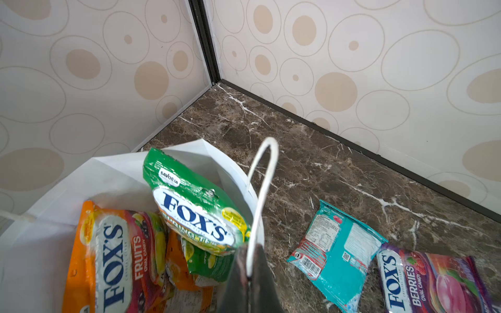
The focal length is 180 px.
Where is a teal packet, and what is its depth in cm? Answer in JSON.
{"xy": [334, 252], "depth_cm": 32.8}
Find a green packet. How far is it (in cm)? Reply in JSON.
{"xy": [199, 211], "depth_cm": 17.3}
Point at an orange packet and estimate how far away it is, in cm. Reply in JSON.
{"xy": [117, 281], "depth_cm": 18.4}
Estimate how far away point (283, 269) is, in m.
0.350
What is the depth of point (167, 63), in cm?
53.7
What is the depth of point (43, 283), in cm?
16.0
